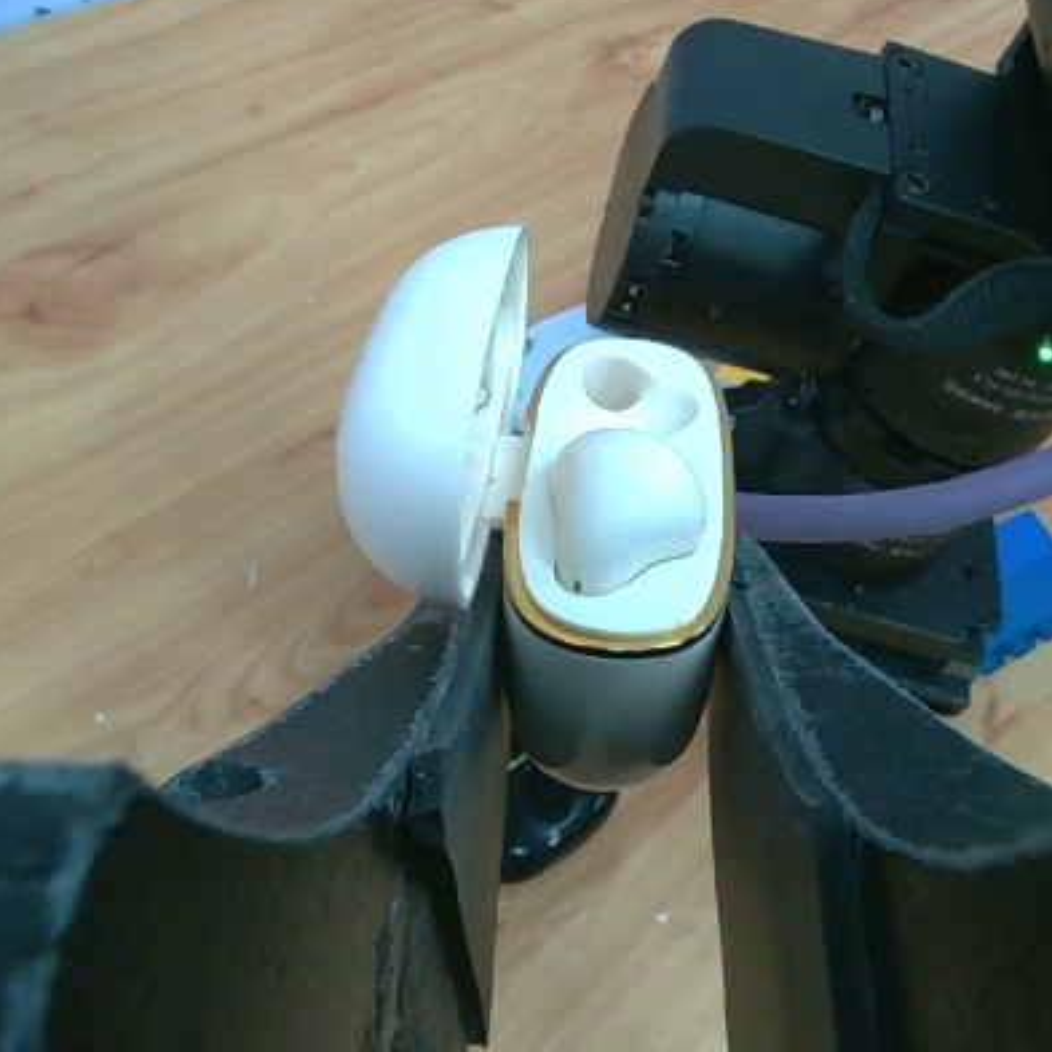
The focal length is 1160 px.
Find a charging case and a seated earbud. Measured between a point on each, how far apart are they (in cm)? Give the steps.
Charging case: at (445, 456), depth ~ 10.2 cm
Seated earbud: at (627, 491), depth ~ 10.8 cm
Difference in the image plane ~ 1.6 cm
Depth difference = 10.8 - 10.2 = 0.6 cm
Straight-line distance = sqrt(difference in the image plane**2 + depth difference**2) = sqrt(1.6**2 + 0.6**2) = 1.7 cm
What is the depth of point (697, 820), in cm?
37.6
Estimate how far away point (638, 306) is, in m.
0.24
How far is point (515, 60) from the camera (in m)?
0.58
